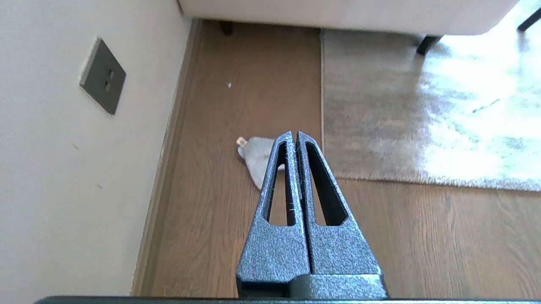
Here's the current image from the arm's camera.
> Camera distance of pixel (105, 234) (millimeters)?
457 millimeters from the camera.
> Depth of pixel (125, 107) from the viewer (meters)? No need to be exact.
0.49 meters, roughly.
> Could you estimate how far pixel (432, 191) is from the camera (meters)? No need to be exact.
Estimated at 0.74 meters.
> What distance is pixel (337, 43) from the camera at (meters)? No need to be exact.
It's 0.91 meters away.
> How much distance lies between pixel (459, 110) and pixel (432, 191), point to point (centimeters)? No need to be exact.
It's about 29 centimeters.
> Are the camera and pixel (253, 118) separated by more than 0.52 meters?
yes
